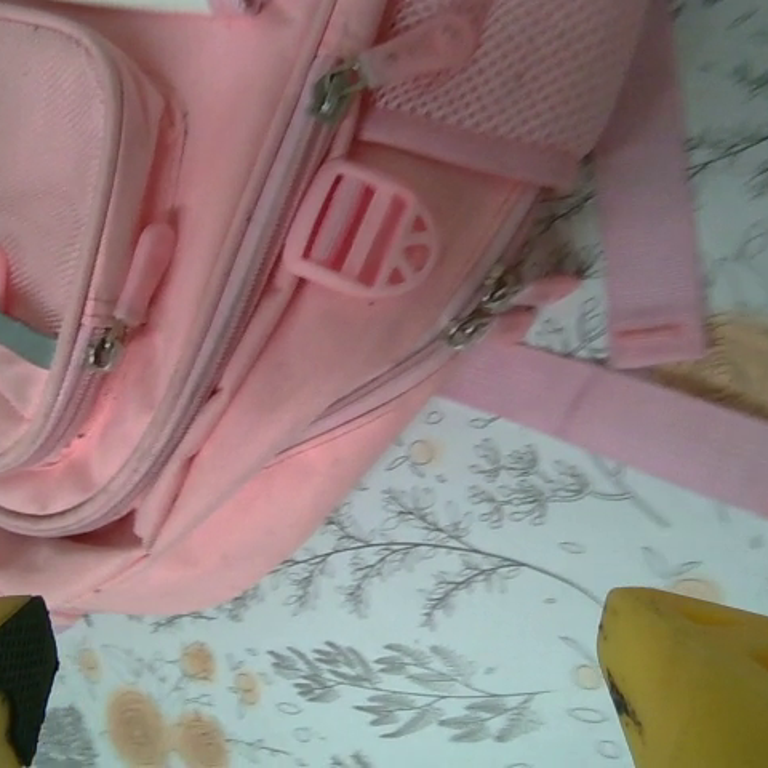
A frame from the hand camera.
Query: If you ran np.fliplr on the photo, which side would the backpack near <120, 290> appear on, left or right? Answer in JSON.
Result: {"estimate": "right"}
Query: A gripper sweeps horizontally across the image from the right edge to the left edge. Which does it pass first, the pink buckle near <359, 231> or the pink strap near <632, 416>? Answer in JSON.
Result: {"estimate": "the pink strap"}
Query: Would the pink strap near <632, 416> have to move leftward in the image to sit directly above or below the pink buckle near <359, 231>? Answer in JSON.
Result: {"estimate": "yes"}
Query: Which border of the image, left or right, is nearer to the backpack near <120, 290>? Answer in JSON.
Result: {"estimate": "left"}
